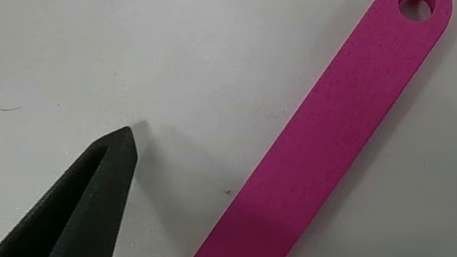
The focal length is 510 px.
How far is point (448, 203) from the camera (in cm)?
12.2
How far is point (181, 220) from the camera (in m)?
0.126
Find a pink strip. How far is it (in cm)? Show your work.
Location: (311, 154)
Edges: (249, 176), (311, 219)
Size in pixels = √((311 − 249)² + (219 − 176)²) = 75 px
True size ≈ 1.7 cm
Depth = focal length × true size ÷ size in pixels = 510 × 1.7 ÷ 75 = 11.6 cm
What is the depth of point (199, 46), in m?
0.129
